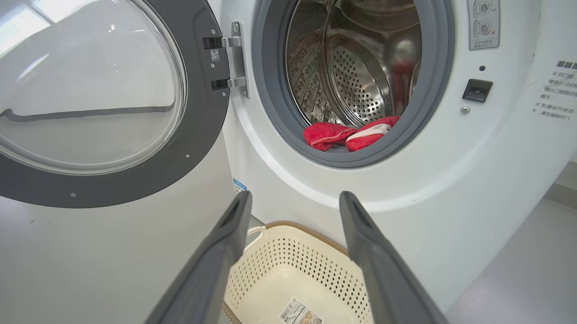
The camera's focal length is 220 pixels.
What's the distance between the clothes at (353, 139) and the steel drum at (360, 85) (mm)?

359 mm

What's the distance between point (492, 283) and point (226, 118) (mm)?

762 mm

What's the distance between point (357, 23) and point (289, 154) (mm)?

414 mm

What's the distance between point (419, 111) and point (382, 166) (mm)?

100 mm

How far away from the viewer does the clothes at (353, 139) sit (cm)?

38.5 cm

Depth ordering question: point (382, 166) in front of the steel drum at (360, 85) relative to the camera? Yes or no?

yes

